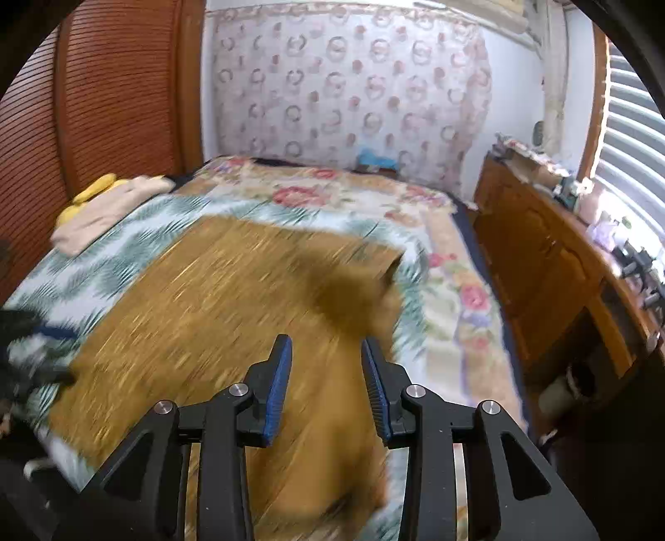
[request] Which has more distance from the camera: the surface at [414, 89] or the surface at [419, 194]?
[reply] The farther one is the surface at [414, 89].
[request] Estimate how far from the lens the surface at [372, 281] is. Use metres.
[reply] About 0.22 metres.
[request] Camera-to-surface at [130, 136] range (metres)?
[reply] Its depth is about 0.80 metres.
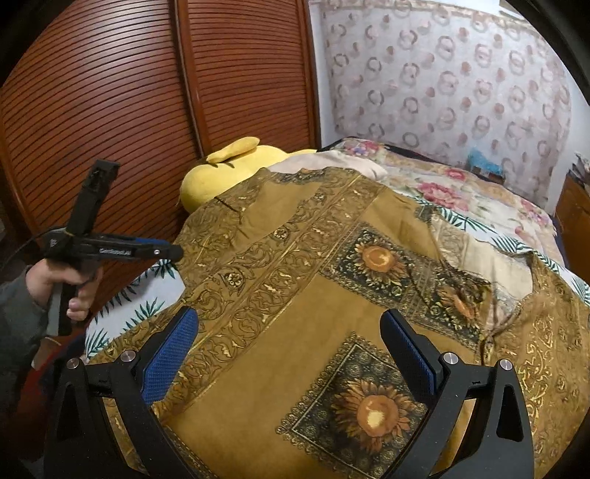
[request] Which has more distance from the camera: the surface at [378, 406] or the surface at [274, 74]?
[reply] The farther one is the surface at [274, 74].
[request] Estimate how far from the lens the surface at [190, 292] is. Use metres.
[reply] About 0.22 metres.
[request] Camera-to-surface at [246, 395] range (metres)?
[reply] Its depth is about 0.14 metres.
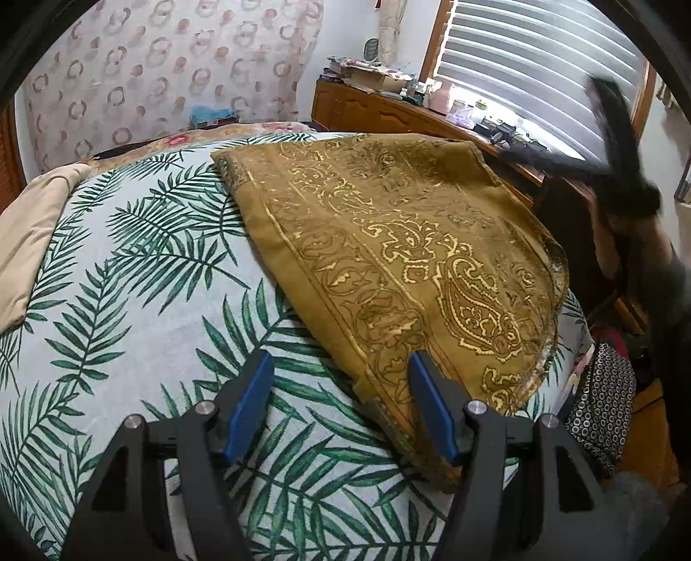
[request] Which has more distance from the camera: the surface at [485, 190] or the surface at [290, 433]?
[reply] The farther one is the surface at [485, 190].
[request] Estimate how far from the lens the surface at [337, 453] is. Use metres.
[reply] About 0.11 metres.
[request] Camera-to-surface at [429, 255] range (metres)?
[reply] Its depth is about 0.16 metres.
